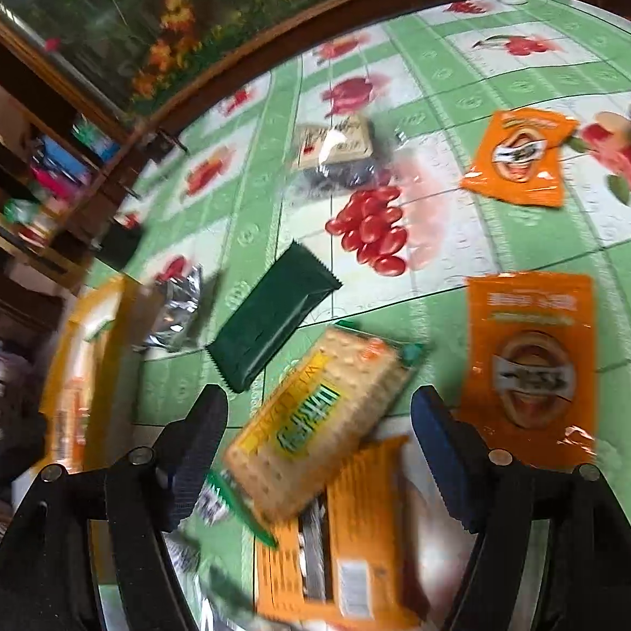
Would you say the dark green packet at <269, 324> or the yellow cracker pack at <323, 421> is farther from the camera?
The dark green packet is further away.

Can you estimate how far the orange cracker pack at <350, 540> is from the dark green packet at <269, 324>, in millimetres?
Estimated: 132 millimetres.

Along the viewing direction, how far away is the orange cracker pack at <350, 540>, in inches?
Around 4.3 inches.

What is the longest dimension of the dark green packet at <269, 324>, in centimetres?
9.8 centimetres, roughly.

